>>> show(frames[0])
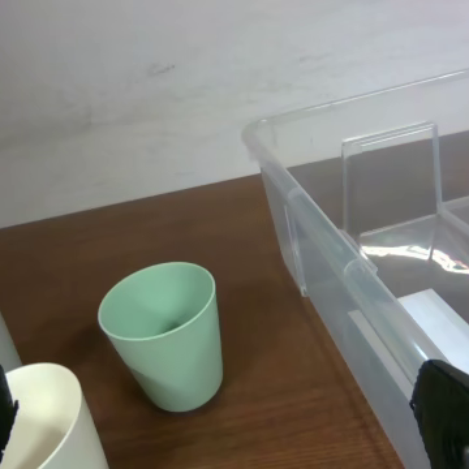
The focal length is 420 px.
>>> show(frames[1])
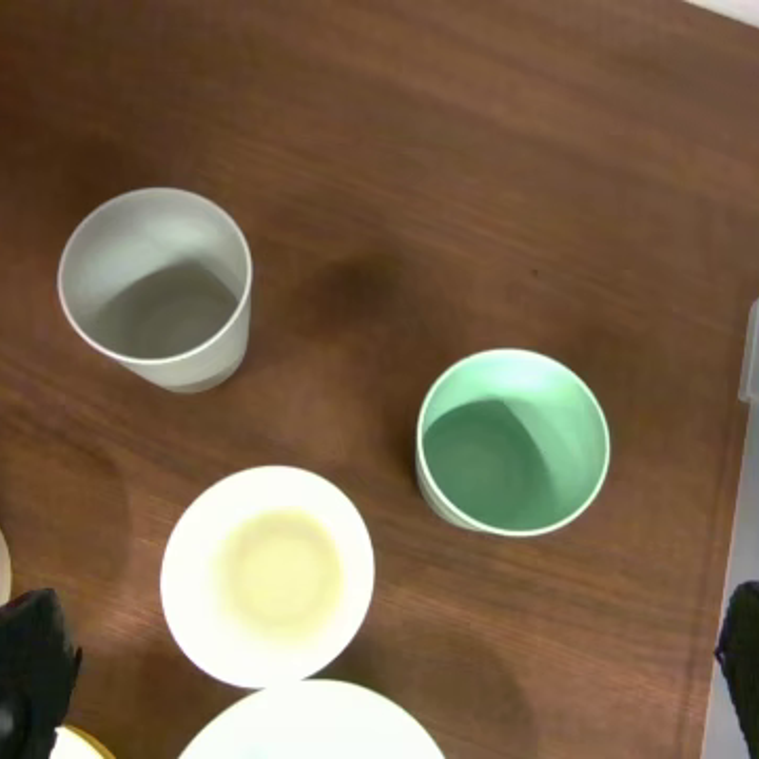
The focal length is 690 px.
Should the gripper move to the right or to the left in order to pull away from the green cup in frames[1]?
Left

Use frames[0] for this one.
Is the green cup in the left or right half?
Left

